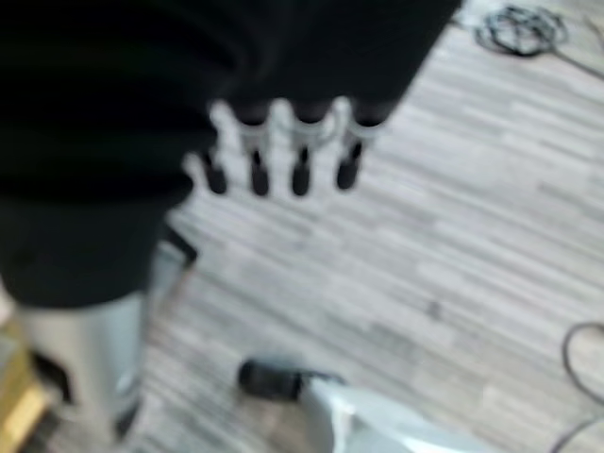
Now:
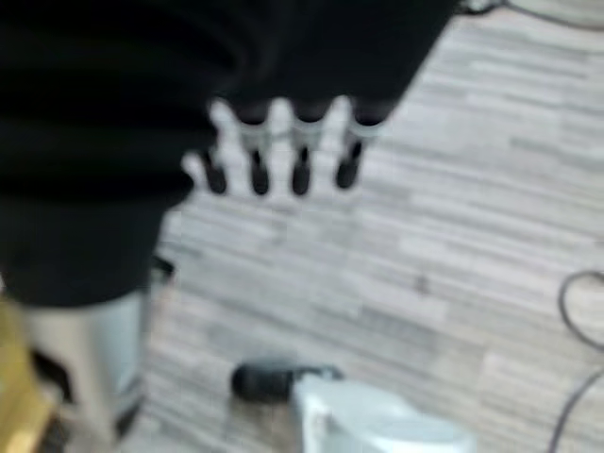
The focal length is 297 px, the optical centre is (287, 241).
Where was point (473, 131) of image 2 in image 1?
[504, 170]
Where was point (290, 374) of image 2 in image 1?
[298, 375]
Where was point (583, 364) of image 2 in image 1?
[576, 410]
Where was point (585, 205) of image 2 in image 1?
[601, 259]
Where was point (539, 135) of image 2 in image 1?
[566, 184]
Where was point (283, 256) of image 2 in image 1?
[303, 260]
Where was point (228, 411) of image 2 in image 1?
[233, 401]
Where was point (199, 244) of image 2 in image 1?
[224, 236]
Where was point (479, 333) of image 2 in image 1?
[483, 366]
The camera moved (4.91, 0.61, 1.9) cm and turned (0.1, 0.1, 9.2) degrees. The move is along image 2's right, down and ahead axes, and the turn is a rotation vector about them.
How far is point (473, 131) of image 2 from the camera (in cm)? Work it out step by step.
In image 1: (504, 170)
Lens distortion: small
Corrected for the turn = (504, 170) rotated by (-0.1, -0.1, -9.2) degrees = (489, 137)
Shift in x = 489 − 473 = 16 px
Pixels from centre = 489 − 287 = 202 px
Depth = (focal length × move right − pixels from centre × move ahead) / shift = (297 × 4.91 − 202 × 1.9) / 16 = (1458.27 − 383.8) / 16 = 1074.47 / 16 = 67.2 cm
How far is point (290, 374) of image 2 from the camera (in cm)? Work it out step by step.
In image 1: (298, 375)
Lens distortion: small
Corrected for the turn = (298, 375) rotated by (-0.1, -0.1, -9.2) degrees = (319, 372)
Shift in x = 319 − 290 = 29 px
Pixels from centre = 319 − 287 = 32 px
Depth = (focal length × move right − pixels from centre × move ahead) / shift = (297 × 4.91 − 32 × 1.9) / 29 = (1458.27 − 60.8) / 29 = 1397.47 / 29 = 48.2 cm
